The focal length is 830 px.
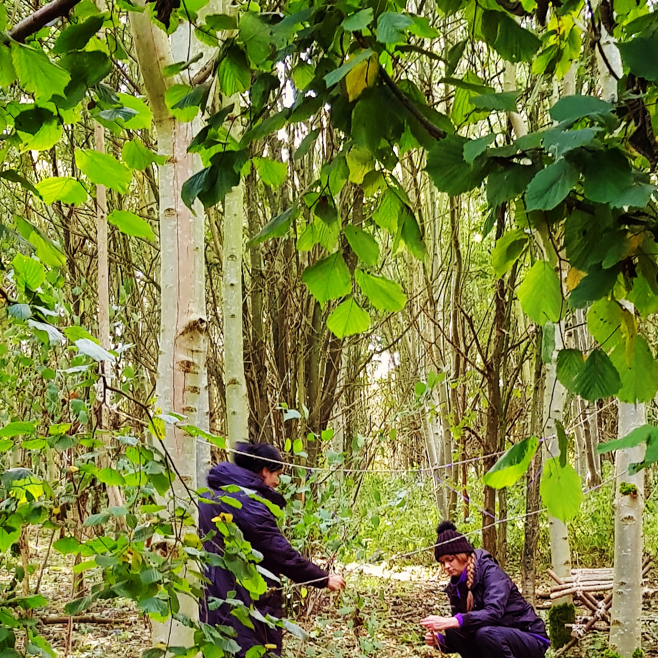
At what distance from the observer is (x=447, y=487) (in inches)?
389

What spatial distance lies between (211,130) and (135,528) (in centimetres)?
122

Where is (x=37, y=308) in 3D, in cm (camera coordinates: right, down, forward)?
(-64, -4, 190)

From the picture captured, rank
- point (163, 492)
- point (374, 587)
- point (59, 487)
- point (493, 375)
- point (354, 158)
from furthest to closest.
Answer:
point (374, 587), point (493, 375), point (59, 487), point (163, 492), point (354, 158)

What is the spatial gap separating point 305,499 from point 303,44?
4.36 meters

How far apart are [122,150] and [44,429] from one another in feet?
10.5

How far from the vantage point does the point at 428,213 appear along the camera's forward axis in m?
8.84

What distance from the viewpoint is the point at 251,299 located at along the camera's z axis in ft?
21.7

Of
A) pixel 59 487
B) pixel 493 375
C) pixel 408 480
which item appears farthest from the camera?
pixel 408 480

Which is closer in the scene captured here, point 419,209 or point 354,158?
point 354,158

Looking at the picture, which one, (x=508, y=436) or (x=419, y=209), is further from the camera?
(x=508, y=436)

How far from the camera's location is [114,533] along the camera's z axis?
7.67ft

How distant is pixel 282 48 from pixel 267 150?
5.18 meters

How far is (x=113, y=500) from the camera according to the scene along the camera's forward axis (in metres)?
7.08

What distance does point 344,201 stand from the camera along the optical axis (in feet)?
22.0

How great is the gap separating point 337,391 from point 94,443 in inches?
186

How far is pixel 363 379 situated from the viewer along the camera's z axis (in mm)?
8697

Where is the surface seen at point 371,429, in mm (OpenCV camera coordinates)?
(480, 1132, 9274)

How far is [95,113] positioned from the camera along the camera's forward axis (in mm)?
1551

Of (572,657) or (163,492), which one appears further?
(572,657)

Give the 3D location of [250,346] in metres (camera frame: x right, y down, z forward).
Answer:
(-0.60, 0.14, 6.55)

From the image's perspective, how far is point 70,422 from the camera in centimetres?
283

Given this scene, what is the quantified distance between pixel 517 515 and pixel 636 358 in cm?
628
